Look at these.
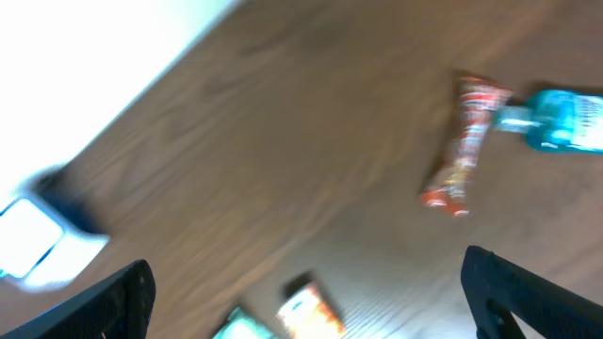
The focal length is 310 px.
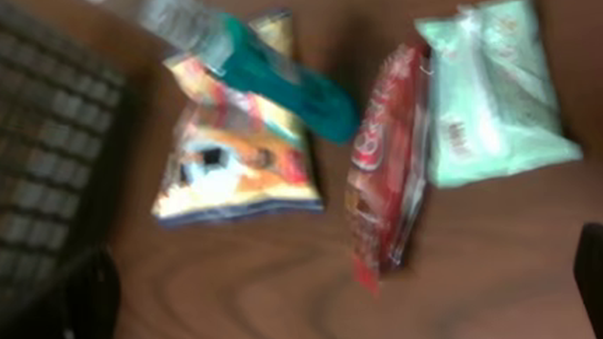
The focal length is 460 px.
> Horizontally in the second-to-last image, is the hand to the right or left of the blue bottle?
left
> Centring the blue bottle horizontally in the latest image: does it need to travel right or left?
right
